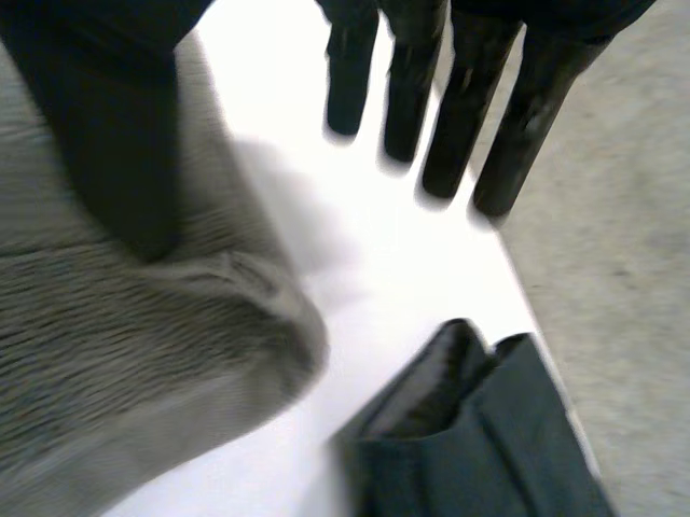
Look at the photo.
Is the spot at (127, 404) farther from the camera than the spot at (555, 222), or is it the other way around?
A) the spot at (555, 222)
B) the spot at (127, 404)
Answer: A) the spot at (555, 222)
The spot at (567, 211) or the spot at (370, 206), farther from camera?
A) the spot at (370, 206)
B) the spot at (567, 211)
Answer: B) the spot at (567, 211)
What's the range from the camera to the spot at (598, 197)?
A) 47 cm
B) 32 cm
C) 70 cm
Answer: A) 47 cm
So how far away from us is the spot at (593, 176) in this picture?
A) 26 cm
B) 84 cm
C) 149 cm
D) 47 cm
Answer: D) 47 cm
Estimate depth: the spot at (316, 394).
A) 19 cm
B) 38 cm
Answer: A) 19 cm
